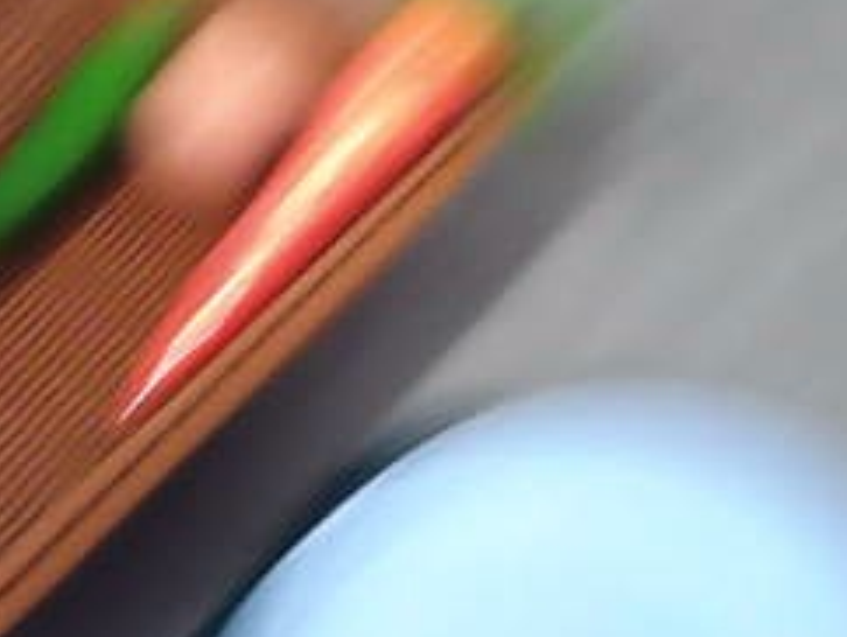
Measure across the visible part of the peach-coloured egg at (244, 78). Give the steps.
Actual span ≈ 8.3 cm
Edges: (159, 193), (300, 5)
Apparent span = sqrt((300 - 159)^2 + (193 - 5)^2) = 235 px
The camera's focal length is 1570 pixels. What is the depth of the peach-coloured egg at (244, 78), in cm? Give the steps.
Distance from the camera = focal length * actual span / apparent span = 1570 * 8.3 / 235 = 55.5 cm
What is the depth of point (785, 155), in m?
0.565
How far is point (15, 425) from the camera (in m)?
0.507
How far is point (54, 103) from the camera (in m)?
0.559
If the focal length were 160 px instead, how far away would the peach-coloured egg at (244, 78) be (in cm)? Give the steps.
Distance from the camera = focal length * actual span / apparent span = 160 * 8.3 / 235 = 5.7 cm
